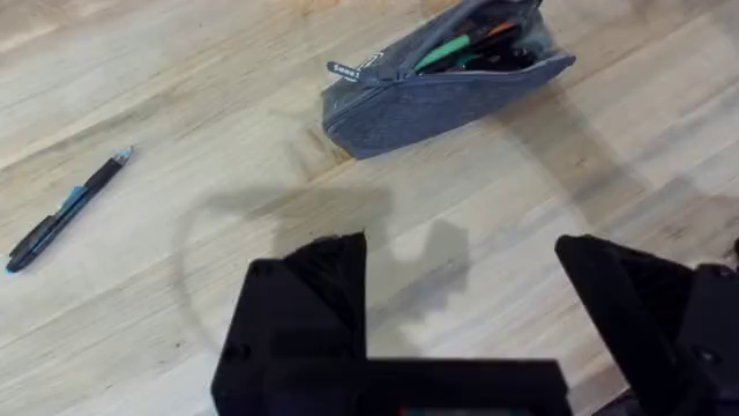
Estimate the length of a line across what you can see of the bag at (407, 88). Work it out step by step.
True size ≈ 23.8 cm
Edge pixels: (324, 128), (543, 25)
Apparent size = √((543 − 324)² + (128 − 25)²) = 242 px
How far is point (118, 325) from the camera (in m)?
0.378
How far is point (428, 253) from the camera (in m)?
0.424
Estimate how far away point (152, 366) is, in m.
0.381
